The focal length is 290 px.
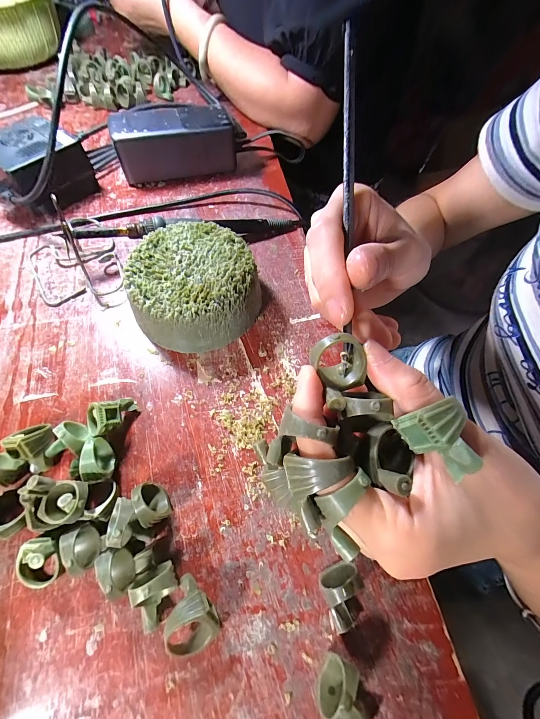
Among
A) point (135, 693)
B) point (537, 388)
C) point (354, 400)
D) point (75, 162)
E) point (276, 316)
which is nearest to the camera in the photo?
point (354, 400)

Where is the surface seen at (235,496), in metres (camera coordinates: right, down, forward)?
(-0.023, 0.090, 0.191)

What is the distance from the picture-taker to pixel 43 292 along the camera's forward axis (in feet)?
0.852

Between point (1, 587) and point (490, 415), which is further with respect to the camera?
point (490, 415)

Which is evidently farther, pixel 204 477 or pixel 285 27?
pixel 285 27

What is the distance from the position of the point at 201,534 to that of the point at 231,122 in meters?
0.394

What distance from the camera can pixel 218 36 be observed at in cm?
36.2

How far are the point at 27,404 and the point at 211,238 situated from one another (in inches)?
7.36

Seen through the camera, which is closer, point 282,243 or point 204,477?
point 204,477

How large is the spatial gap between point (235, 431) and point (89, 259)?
222 mm

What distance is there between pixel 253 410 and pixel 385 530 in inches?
5.10

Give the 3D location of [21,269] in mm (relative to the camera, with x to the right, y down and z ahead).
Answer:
(-232, -84, 272)

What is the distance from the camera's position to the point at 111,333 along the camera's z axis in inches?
9.71

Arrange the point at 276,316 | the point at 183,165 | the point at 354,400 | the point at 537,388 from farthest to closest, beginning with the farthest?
the point at 183,165 → the point at 276,316 → the point at 537,388 → the point at 354,400

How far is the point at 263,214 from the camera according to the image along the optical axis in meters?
0.326

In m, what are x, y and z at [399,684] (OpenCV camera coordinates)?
(0.068, 0.170, 0.152)

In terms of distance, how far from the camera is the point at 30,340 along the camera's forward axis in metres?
0.238

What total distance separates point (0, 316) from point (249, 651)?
0.996 ft

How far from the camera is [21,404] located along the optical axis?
0.700 ft

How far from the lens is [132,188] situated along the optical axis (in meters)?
0.334

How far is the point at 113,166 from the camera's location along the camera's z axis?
34.7 cm

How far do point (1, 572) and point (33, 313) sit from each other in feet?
0.617

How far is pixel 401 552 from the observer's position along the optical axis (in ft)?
0.330
